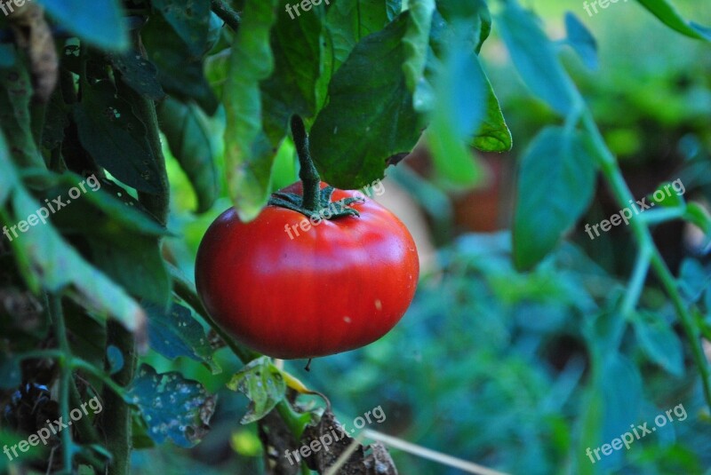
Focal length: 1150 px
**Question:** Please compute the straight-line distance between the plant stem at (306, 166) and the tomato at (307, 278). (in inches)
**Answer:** Approximately 1.8 in

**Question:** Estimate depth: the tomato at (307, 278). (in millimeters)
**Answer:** Approximately 449 mm

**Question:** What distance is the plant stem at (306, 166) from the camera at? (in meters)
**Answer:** Approximately 0.458 m

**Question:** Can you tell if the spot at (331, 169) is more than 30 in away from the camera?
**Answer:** No

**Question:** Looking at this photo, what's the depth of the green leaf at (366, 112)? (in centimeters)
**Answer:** Approximately 40.1 cm

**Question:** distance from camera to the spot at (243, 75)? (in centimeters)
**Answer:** Approximately 36.7 cm

